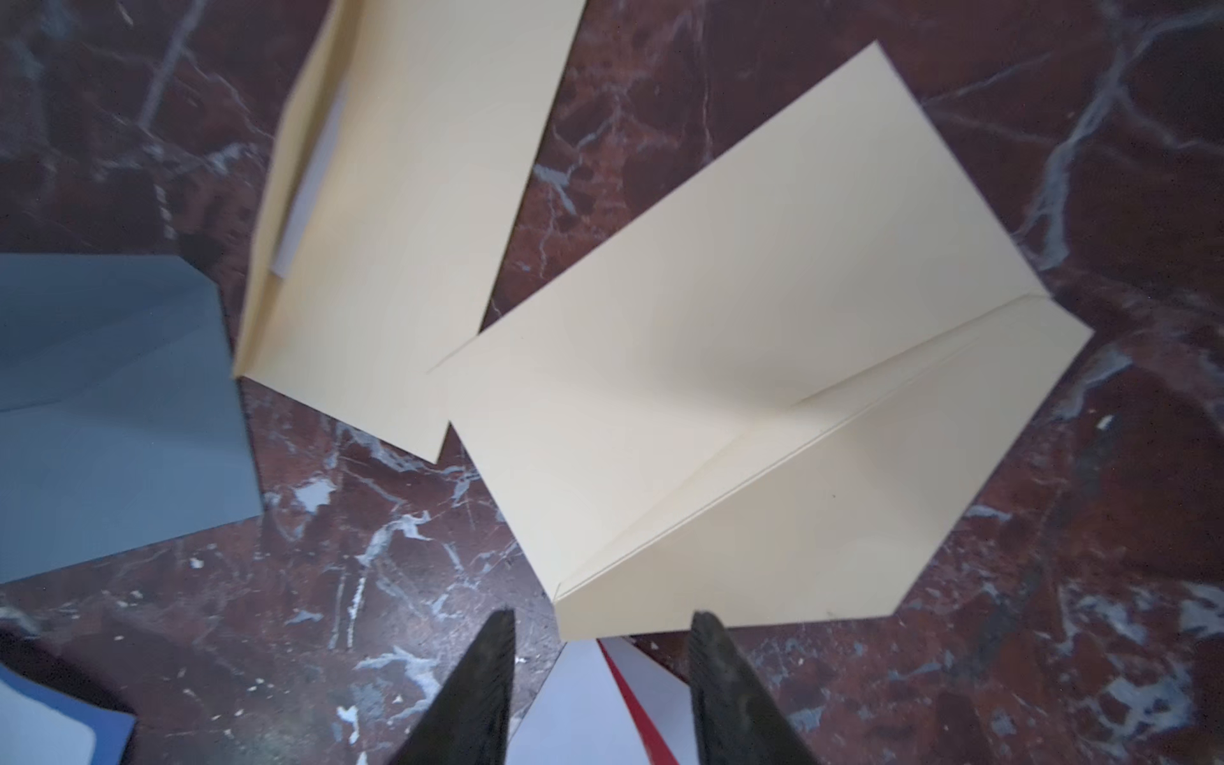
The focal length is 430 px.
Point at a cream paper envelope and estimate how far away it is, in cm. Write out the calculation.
Position in the image: (737, 418)
Edges: (541, 579), (1007, 235)
Apparent size = √((1007 - 541)² + (579 - 235)²) = 579 px
Real size ≈ 22.2 cm
Distance = focal length · real size / apparent size = 430 · 22.2 / 579 = 16.5 cm
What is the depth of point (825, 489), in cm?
16.4
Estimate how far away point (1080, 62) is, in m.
0.155
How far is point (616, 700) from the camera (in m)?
0.184
